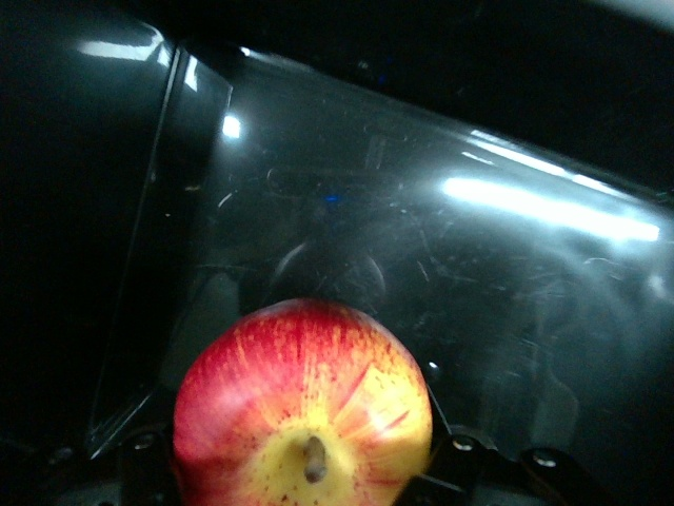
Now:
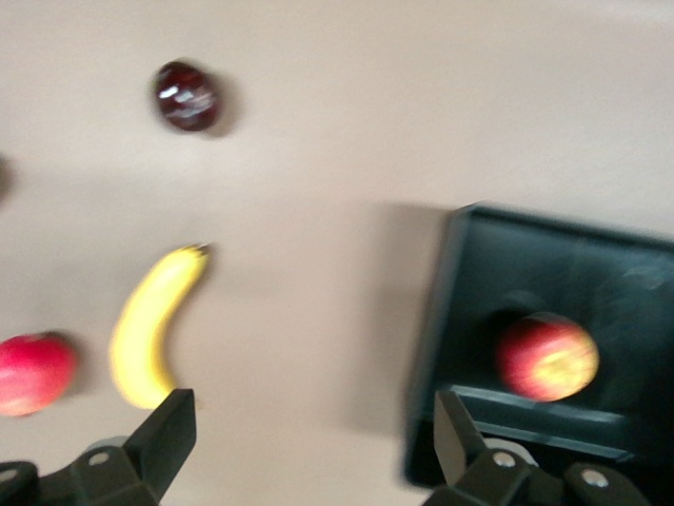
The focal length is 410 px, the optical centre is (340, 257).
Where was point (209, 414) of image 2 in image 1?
out of view
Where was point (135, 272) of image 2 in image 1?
out of view
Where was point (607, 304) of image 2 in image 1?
[512, 300]
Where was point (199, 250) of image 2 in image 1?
out of view
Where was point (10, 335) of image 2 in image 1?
out of view
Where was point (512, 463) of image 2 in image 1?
on the gripper
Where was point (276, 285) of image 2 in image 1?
out of view
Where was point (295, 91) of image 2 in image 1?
out of view
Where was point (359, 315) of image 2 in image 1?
out of view
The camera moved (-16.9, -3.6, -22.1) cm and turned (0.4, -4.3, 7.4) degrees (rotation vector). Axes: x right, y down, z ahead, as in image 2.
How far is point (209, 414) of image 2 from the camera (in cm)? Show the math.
Same point in image 1: out of view, so can't triangulate
Estimated depth: about 45.7 cm
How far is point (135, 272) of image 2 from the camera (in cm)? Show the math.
Same point in image 1: out of view, so can't triangulate
Estimated depth: about 43.3 cm
